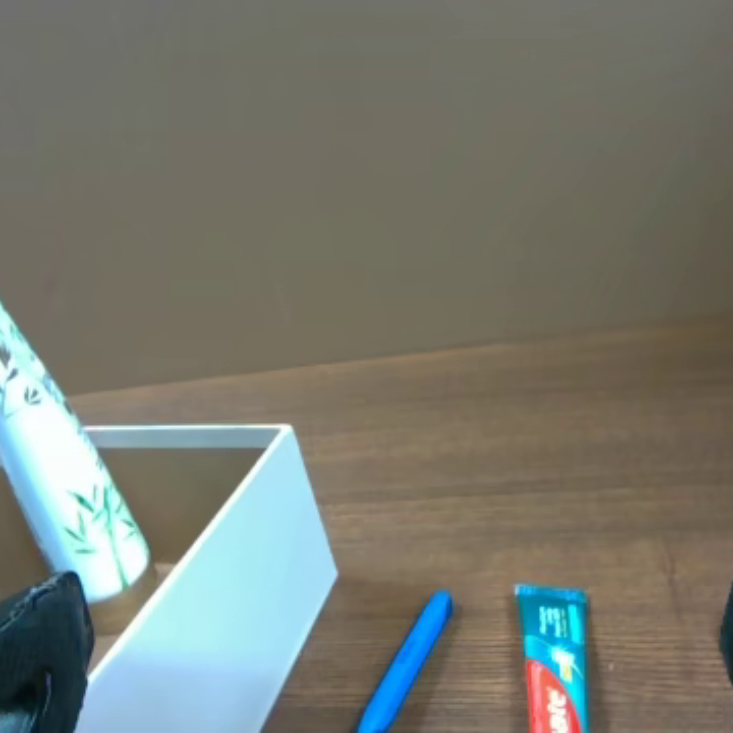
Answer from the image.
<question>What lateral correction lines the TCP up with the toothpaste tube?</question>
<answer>Right: 2.4 inches</answer>
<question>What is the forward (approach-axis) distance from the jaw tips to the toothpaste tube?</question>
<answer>Approx. 6.6 inches</answer>
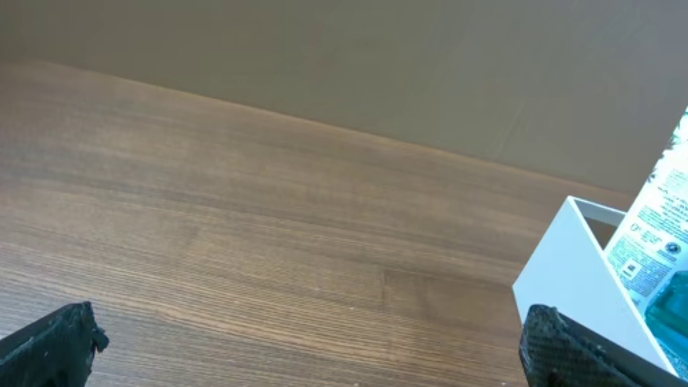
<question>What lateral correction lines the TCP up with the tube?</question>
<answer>Right: 9.9 inches</answer>
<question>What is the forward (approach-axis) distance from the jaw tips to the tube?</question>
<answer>Approx. 7.0 inches</answer>
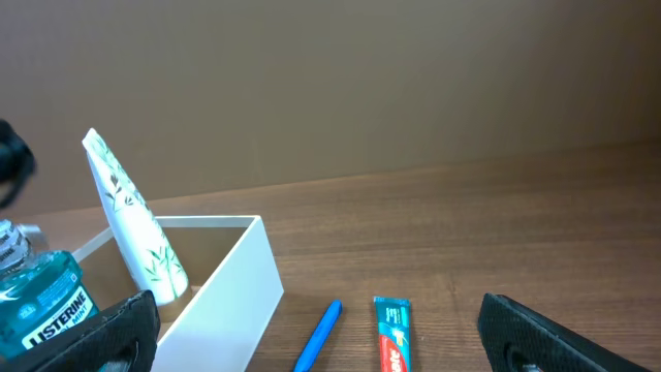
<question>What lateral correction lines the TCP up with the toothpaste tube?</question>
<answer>Right: 2.4 inches</answer>
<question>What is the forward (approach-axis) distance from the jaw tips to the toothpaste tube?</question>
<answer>Approx. 6.6 inches</answer>
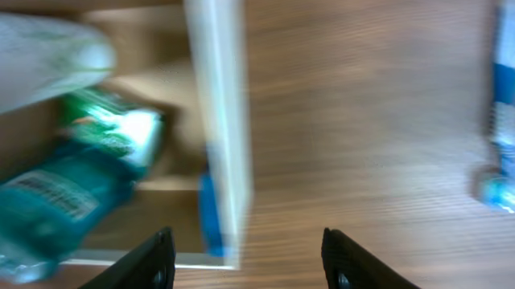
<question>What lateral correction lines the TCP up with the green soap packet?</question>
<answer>Left: 5.3 inches</answer>
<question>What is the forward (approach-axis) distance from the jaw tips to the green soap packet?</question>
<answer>Approx. 5.9 inches</answer>
